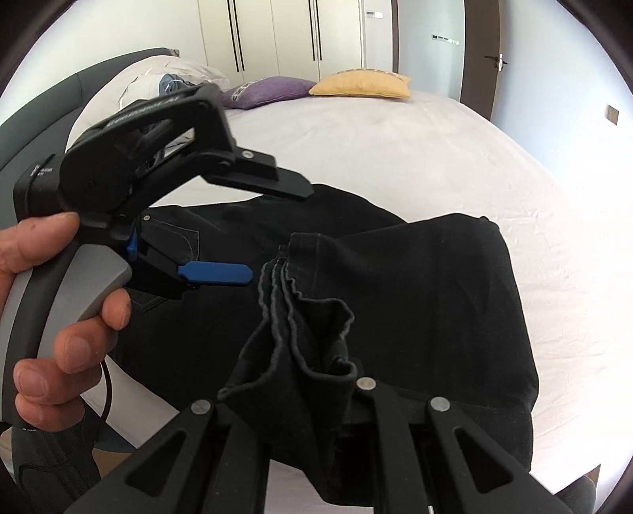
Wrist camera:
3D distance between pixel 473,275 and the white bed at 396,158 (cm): 27
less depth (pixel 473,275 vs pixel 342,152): pixel 473,275
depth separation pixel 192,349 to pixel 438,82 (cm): 193
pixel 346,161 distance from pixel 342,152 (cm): 4
